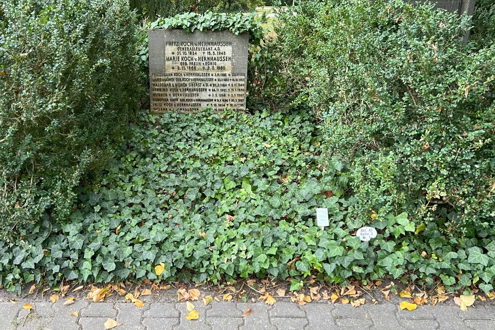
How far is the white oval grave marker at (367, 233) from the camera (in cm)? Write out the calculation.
Opposite edges: (356, 234), (377, 234)
True size across the line of sight ~ 15.7 cm
Size in pixels = 377 - 356 = 21 px
Focal length ~ 420 px
Depth = focal length * true size / size in pixels = 420 * 15.7 / 21 = 314.0 cm
